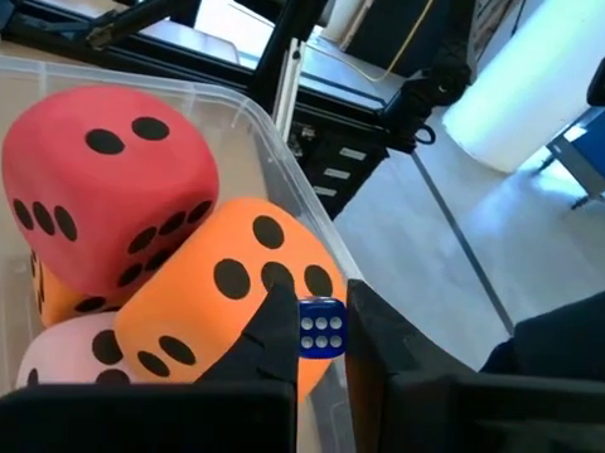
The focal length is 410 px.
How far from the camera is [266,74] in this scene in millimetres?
544

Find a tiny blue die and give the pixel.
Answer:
(320, 330)

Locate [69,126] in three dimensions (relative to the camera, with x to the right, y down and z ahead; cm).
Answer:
(-10.4, -4.5, 17.3)

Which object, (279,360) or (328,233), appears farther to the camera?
(328,233)

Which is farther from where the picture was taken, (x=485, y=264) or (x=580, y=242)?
(x=580, y=242)

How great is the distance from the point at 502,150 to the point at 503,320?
143.0 centimetres

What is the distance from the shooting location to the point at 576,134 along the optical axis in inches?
120.72

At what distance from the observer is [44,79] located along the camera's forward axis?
0.218 metres

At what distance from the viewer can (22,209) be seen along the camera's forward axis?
0.181m

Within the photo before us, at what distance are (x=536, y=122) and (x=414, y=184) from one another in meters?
1.031

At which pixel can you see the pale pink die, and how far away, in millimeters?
[67, 365], 182 millimeters

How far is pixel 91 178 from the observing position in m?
0.163

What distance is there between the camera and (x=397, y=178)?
90.08 inches

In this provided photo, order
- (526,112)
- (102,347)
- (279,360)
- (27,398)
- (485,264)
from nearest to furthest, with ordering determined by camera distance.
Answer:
(27,398) < (279,360) < (102,347) < (485,264) < (526,112)

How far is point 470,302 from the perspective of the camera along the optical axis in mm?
1865

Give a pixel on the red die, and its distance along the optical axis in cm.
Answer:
(106, 189), 16.4 cm

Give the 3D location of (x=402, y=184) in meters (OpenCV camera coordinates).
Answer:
(0.535, -0.228, 2.269)

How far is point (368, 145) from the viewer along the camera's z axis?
649mm

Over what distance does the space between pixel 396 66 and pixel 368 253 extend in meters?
2.139

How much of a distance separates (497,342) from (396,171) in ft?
3.343
